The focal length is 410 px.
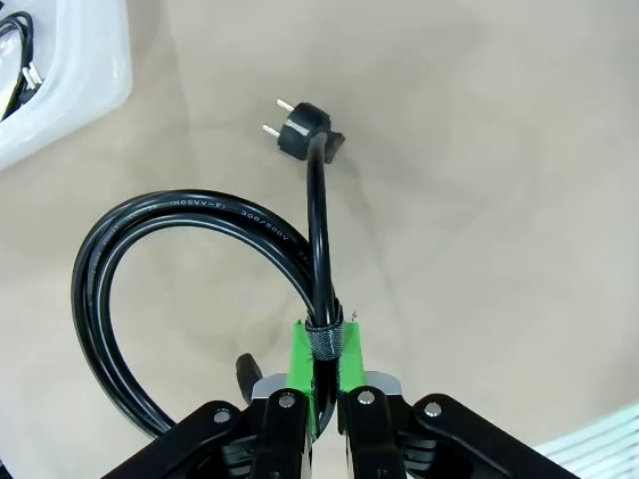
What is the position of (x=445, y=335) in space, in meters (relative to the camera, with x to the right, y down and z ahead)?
(0.097, 0.073, 0.302)

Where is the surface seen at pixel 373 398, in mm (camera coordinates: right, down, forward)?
(14, 43, 105)

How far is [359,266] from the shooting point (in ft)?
0.982

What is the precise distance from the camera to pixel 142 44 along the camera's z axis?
286 mm

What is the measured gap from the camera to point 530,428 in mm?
309

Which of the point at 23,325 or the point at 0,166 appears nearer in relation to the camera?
the point at 0,166

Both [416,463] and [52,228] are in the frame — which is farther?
[52,228]

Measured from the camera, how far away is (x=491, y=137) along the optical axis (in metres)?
0.275

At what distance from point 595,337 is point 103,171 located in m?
0.437

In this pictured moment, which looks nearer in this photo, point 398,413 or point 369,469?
point 369,469

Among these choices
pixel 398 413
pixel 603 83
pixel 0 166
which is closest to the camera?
pixel 398 413

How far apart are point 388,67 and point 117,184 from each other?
22.9cm

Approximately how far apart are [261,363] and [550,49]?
1.108 ft

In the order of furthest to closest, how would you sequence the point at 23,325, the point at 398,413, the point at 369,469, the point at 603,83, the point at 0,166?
the point at 23,325
the point at 0,166
the point at 603,83
the point at 398,413
the point at 369,469

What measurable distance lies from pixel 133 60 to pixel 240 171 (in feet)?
0.435

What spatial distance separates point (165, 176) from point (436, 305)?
0.750ft

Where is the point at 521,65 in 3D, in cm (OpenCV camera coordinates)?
(14.9, -13.0, 26.3)

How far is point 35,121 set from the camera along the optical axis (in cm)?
19.8

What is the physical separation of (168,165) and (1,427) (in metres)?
0.427

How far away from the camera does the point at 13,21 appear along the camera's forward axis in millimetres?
263

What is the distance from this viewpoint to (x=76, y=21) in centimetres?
18.9

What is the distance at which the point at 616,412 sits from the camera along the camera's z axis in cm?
29.9

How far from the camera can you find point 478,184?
0.923 feet
